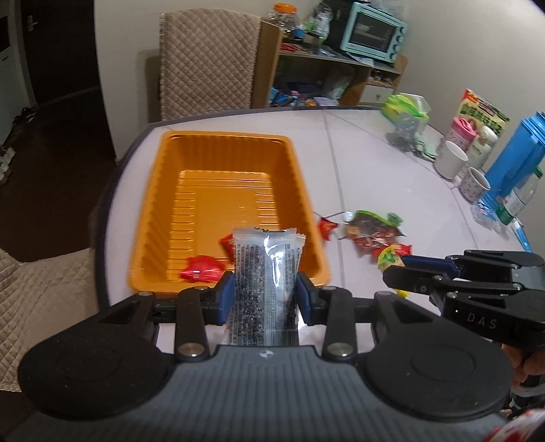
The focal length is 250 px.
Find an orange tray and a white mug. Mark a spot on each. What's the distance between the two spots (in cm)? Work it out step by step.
Orange tray: at (213, 183), depth ~ 41.6 cm
White mug: at (451, 158), depth ~ 54.1 cm
Offset in the image plane ~ 59.9 cm
Depth offset = 54.1 - 41.6 = 12.5 cm
Total distance = sqrt(offset in the image plane**2 + depth offset**2) = sqrt(59.9**2 + 12.5**2) = 61.2 cm
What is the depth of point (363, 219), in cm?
38.7
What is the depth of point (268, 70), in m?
0.966
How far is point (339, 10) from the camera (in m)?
0.922
